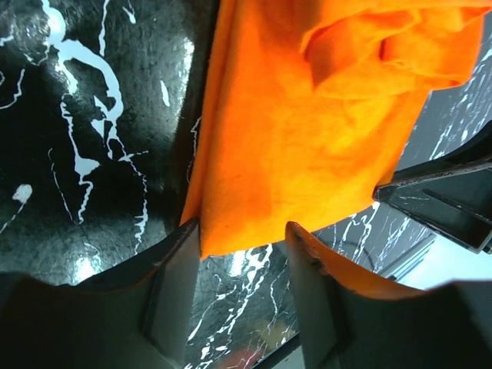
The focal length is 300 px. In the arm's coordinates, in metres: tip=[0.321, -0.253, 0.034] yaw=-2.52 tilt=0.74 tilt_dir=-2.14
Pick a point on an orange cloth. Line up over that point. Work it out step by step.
Orange cloth: at (320, 84)
Spot straight below the gripper: (237, 221)
Gap right in the image ≈ 0.016 m
Gap up in the image ≈ 0.072 m
Image right, in the arm's axes = (cos(yaw), sin(yaw)) = (cos(-2.52), sin(-2.52)) = (-0.813, -0.582)
Image up, in the arm's axes = (-sin(yaw), cos(yaw)) = (0.582, -0.813)
Move = gap right * image right + gap up * image up = 0.016 * (-0.813, -0.582) + 0.072 * (0.582, -0.813) = (0.029, -0.068) m
New position = tip + move = (0.321, -0.253) + (0.029, -0.068) = (0.350, -0.321) m
Distance to move = sqrt(0.029^2 + (-0.068)^2) = 0.074 m
Lined up before moving (within 0.02 m)? 0.074 >= 0.02, so no
